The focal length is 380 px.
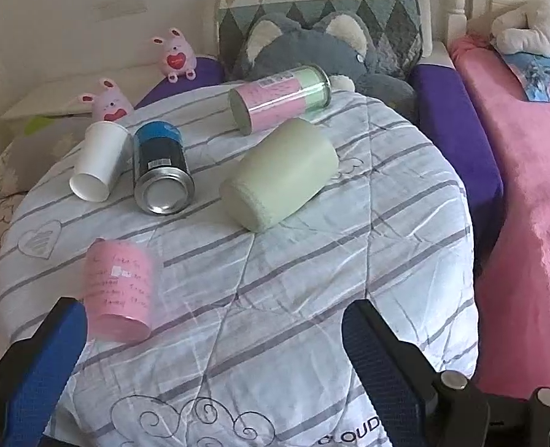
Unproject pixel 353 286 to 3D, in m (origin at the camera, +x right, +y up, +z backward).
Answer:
(0.066, -0.052, -0.307)

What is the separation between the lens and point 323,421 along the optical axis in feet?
0.789

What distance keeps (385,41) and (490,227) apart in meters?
0.648

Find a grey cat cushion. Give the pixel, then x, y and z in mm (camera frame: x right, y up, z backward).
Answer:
(312,48), at (116, 477, -969)

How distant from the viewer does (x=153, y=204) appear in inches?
15.04

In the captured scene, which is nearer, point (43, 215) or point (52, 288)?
point (52, 288)

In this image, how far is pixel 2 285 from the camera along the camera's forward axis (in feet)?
1.113

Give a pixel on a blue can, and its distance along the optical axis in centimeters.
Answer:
(161,177), 36.6 centimeters

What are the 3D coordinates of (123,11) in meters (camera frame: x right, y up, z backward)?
(-0.619, 0.910, -1.347)

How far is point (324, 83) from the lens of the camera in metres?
0.496

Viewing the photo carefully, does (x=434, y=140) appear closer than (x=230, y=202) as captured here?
No

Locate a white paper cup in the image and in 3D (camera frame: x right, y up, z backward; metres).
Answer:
[98, 168], at (-0.203, 0.063, -0.403)

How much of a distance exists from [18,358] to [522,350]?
0.614 meters

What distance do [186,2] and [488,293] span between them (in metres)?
1.396

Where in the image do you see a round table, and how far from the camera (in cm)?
(342,263), 32.7 cm

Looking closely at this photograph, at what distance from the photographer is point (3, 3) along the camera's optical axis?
1.353 metres

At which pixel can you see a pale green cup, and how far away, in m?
(281, 174), 0.343 m

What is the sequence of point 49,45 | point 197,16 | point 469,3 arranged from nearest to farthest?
point 469,3 < point 197,16 < point 49,45

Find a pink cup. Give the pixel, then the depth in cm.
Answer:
(121, 289), 26.5 cm

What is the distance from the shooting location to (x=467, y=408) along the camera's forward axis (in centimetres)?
7.0

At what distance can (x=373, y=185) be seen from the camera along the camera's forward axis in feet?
1.304

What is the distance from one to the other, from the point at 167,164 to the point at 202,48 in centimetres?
99.9

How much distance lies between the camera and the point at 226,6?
3.584ft
